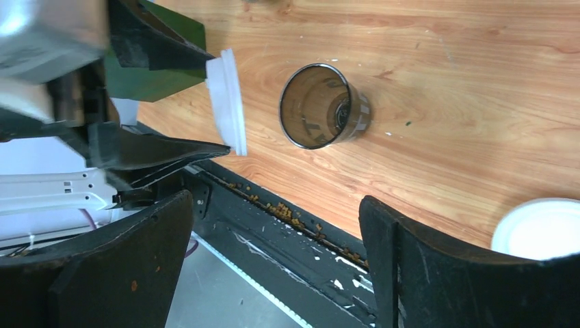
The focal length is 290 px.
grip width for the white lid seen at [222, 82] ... 0.9 inches
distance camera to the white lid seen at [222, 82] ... 8.4 inches
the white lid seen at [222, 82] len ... 2.9 inches
